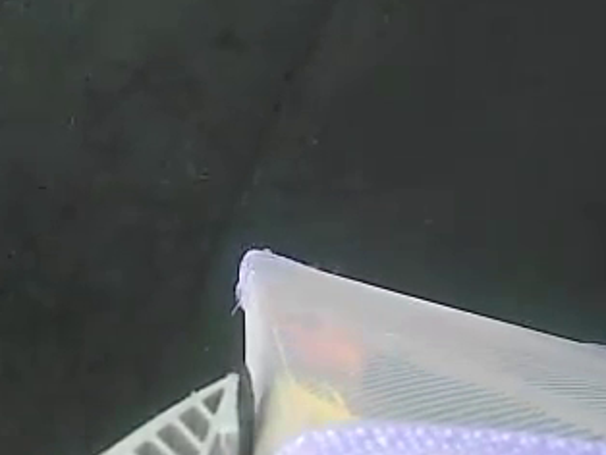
What distance is there between the point at (440,295) and the point at (579,303) in inches? Format: JSON
Answer:
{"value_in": 1.9}
Which of the point at (209,423) and the point at (180,313) is at the front, depth-wise? Format: JSON
Answer:
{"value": "point at (209,423)"}
need distance the point at (10,332) to the point at (180,313)
Give it in inches. Format: JSON
Answer:
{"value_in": 2.0}
How far from the point at (147,238) is the point at (209,423) in inches? Format: JSON
Answer:
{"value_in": 6.2}
Quick one: depth of the point at (579,303) in inches? Format: JSON
Answer:
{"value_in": 11.4}
Depth check: which is nearer the camera, the point at (147,238) or the point at (321,438)? Format: JSON
Answer:
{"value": "point at (321,438)"}
From the camera, how far is the point at (440,295) in inches? Format: JSON
Answer:
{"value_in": 11.2}
